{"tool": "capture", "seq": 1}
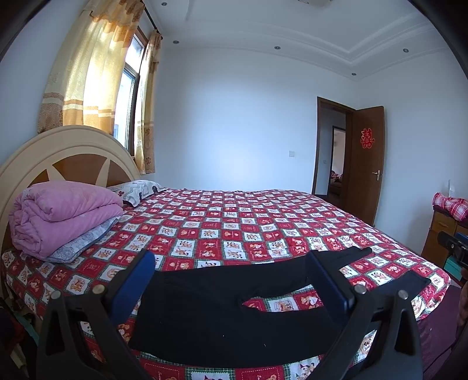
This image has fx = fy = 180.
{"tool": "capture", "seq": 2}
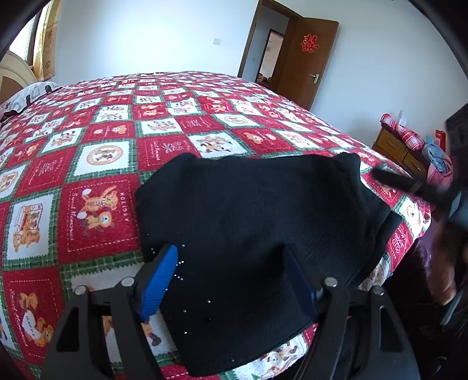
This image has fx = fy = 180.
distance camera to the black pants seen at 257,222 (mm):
123
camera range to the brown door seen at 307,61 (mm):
1871
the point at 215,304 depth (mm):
95
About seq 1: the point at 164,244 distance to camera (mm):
656
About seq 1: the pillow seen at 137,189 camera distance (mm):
1158
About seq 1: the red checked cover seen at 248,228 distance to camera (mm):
891
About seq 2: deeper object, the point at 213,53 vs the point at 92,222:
point at 213,53
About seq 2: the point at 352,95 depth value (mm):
1575
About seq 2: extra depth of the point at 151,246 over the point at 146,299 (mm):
48
